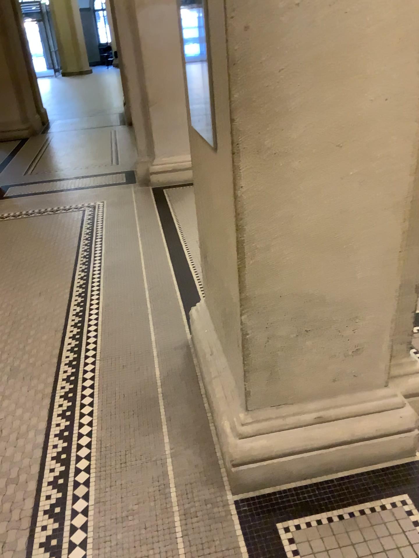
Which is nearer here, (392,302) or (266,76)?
(266,76)

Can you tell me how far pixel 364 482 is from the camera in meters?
1.69

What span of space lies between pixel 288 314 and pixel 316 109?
2.08 ft

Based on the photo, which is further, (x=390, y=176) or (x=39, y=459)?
(x=39, y=459)

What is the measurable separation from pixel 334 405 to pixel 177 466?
2.15ft

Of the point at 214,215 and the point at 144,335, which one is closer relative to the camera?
the point at 214,215

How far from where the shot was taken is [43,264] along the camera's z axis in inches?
142

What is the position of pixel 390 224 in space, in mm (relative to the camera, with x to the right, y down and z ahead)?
(559, -149, 1423)

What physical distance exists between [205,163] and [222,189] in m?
0.17

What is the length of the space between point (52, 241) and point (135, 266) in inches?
39.2

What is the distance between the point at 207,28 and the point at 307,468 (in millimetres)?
1509

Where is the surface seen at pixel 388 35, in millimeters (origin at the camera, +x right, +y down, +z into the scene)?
(449, -595, 1158)

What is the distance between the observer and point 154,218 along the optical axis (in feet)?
14.1

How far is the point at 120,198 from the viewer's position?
4895mm

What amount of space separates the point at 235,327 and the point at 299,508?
689 mm

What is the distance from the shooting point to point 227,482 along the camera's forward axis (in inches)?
67.2

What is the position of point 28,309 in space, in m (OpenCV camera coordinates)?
(-1.16, 0.24, 3.00)

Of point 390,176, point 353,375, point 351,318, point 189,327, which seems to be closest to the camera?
point 390,176

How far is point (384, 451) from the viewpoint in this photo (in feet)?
5.76

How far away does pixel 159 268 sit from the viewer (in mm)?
3371

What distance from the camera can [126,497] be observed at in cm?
172

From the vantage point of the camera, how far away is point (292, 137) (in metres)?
1.25

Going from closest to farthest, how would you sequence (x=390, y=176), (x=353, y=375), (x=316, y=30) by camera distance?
(x=316, y=30) < (x=390, y=176) < (x=353, y=375)
